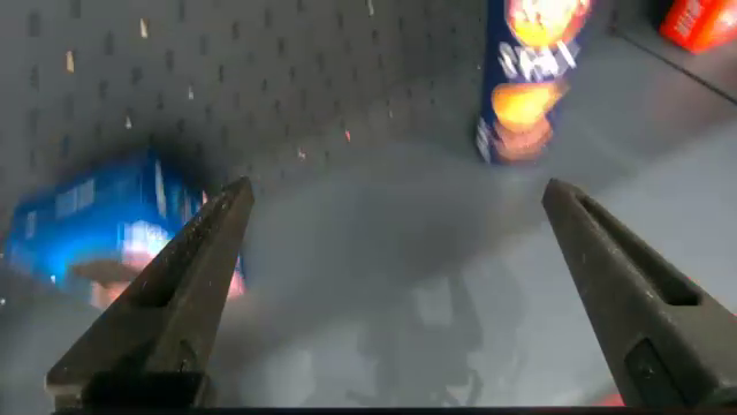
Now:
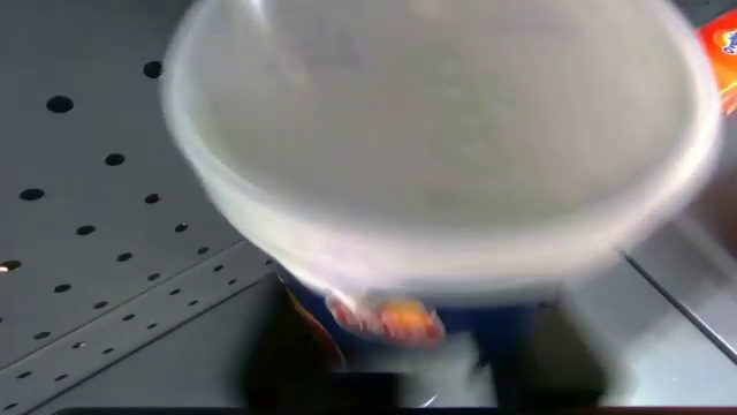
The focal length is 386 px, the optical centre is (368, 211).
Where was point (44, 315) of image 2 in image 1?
[368, 86]
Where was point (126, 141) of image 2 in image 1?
out of view
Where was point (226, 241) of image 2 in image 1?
[442, 66]
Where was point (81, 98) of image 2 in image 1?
out of view
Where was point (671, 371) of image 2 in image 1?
out of view
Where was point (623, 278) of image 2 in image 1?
[706, 100]
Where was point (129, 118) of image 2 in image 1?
out of view
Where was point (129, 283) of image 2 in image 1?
[400, 79]
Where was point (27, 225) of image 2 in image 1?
[389, 20]
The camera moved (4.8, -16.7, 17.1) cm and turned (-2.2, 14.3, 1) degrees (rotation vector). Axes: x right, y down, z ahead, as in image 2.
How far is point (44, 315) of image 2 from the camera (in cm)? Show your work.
Same point in image 1: (368, 86)
Lens distortion: small
Corrected for the turn = (368, 86) rotated by (2.2, -14.3, -1) degrees = (266, 66)
Shift in y = 66 − 315 = -249 px
Pixels from centre = 66 − 211 = -145 px
Depth = (focal length × move down − pixels from centre × move ahead) ÷ shift = (386 × (-16.7) − (-145) × 17.1) ÷ (-249) = (-6446.2 − (-2479.5)) ÷ (-249) = -3966.7 ÷ (-249) = 15.9 cm
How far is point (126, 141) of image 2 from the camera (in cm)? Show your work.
Same point in image 1: out of view, so can't triangulate
Estimated depth ≈ 11.9 cm
